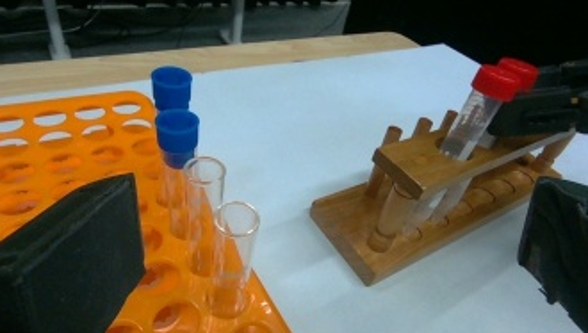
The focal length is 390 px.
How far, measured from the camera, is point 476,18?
1117 mm

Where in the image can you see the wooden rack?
(416, 211)

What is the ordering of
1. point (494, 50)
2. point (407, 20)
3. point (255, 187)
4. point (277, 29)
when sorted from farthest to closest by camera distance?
point (277, 29) > point (407, 20) > point (494, 50) > point (255, 187)

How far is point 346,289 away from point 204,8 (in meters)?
2.233

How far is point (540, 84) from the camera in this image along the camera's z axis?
0.227m

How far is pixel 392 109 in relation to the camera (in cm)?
42.0

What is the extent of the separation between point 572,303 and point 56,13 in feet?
5.687

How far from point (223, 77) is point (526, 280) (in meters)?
0.325

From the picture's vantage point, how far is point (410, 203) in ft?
0.710

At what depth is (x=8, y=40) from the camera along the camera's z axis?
1.583 metres

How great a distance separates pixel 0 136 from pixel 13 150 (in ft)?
0.035

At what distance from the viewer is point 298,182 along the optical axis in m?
0.303

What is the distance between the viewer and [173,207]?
0.173 meters

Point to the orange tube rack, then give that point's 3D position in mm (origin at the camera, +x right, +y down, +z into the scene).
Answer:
[24,175], at (-142, 5, 200)

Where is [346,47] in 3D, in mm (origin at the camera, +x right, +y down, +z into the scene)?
(79, -178, 580)

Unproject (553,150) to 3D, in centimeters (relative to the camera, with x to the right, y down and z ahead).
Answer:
(22.6, -1.4, 33.6)

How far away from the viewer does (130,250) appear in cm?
8.2

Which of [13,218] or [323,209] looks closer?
[13,218]

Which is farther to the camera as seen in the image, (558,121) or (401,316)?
(401,316)
